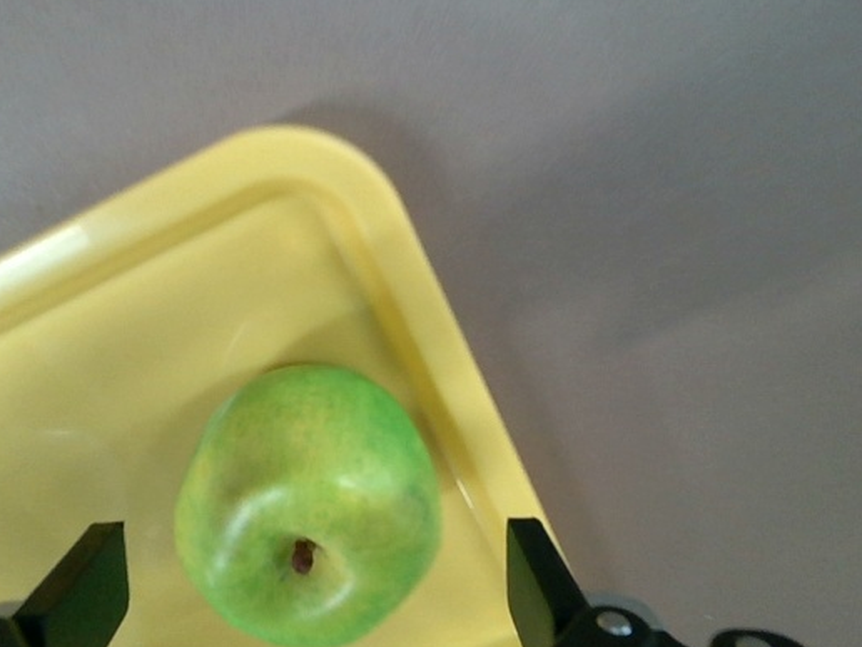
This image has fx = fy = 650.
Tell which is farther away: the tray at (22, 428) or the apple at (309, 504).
tray
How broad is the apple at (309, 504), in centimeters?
7.9
